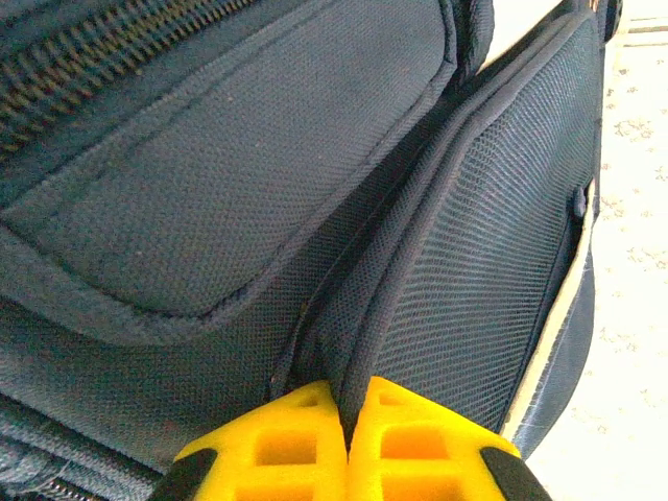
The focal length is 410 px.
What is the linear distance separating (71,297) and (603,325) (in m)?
0.628

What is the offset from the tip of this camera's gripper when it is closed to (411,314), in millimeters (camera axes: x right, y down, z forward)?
(17, -19, 9)

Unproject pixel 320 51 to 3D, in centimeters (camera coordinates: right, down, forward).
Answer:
(-0.4, -4.0, 8.3)

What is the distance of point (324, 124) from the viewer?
85 mm

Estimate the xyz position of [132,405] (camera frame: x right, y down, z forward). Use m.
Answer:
(-0.038, 0.028, 0.074)

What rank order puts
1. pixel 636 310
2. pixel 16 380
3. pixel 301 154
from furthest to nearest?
pixel 636 310 > pixel 301 154 > pixel 16 380

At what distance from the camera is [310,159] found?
8.4cm

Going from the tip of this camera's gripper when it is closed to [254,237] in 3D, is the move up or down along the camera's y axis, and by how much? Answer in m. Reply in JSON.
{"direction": "up", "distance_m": 0.038}

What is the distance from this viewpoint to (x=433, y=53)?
0.106m

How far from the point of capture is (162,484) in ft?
0.180

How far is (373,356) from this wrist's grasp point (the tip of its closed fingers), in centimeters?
2.0

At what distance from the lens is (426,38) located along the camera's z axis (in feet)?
0.339

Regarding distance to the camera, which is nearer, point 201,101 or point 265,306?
point 201,101

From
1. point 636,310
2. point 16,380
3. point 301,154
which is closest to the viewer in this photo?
point 16,380

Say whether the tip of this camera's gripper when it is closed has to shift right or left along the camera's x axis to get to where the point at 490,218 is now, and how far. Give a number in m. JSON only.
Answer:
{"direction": "right", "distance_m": 0.044}

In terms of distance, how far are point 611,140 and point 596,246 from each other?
6.06 inches

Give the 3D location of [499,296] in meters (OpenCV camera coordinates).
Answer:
(0.053, 0.015, 0.136)

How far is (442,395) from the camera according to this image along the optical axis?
11.6 cm

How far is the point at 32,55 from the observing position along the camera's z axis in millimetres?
52

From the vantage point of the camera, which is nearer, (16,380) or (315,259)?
(16,380)

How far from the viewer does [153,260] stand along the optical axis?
6.6 cm

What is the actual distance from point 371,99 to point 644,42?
0.680 m

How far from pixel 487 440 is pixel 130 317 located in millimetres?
59

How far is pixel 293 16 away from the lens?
0.077 m

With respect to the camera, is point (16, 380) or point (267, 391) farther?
point (267, 391)

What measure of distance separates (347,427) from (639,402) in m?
0.598
